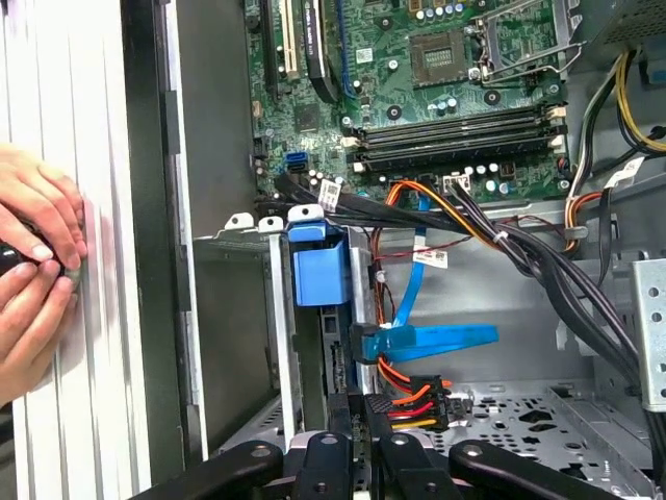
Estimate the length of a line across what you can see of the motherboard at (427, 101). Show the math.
Real size ≈ 24.7 cm
Edges: (252, 101), (564, 101)
Apparent size = 564 - 252 = 312 px
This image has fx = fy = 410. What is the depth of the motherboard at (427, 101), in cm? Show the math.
Depth = focal length × real size / apparent size = 410 × 24.7 / 312 = 32.5 cm
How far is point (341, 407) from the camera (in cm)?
14.6
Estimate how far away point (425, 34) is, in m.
0.324
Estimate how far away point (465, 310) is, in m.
0.332
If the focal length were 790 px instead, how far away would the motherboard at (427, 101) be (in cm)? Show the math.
Depth = focal length × real size / apparent size = 790 × 24.7 / 312 = 62.5 cm
